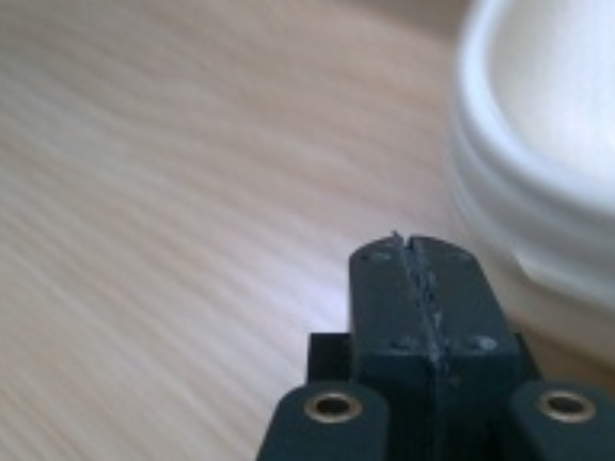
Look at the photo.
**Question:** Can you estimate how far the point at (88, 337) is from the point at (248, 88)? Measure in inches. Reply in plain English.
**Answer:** The distance separating the point at (248, 88) and the point at (88, 337) is roughly 3.6 inches.

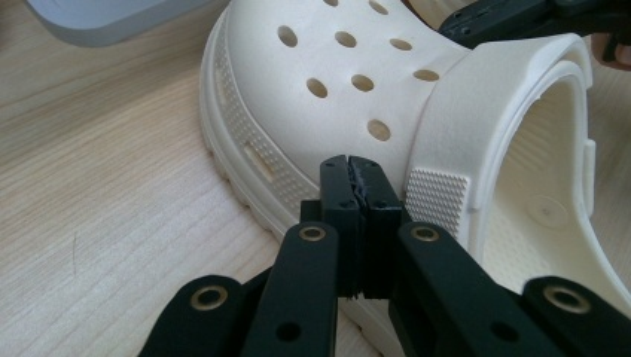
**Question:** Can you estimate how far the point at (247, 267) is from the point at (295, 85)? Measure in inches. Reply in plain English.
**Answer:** The distance separating the point at (295, 85) and the point at (247, 267) is roughly 3.3 inches.

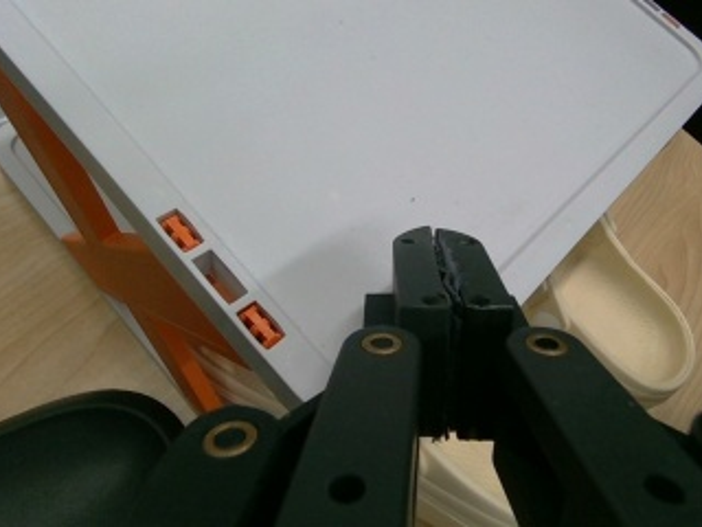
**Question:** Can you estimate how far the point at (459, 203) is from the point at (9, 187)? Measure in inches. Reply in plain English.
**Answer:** The distance separating the point at (9, 187) and the point at (459, 203) is roughly 10.7 inches.

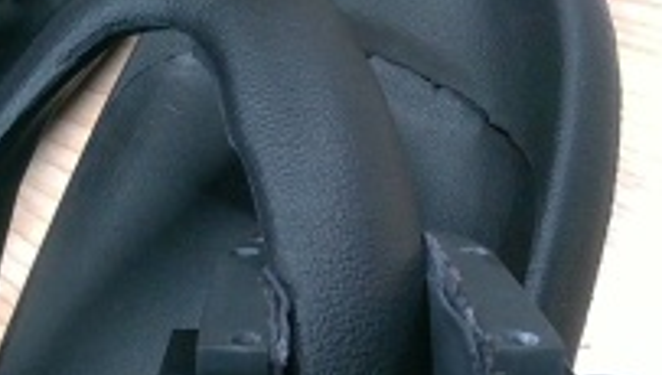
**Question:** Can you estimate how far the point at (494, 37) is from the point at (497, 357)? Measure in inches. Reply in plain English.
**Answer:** The distance separating the point at (497, 357) and the point at (494, 37) is roughly 3.4 inches.

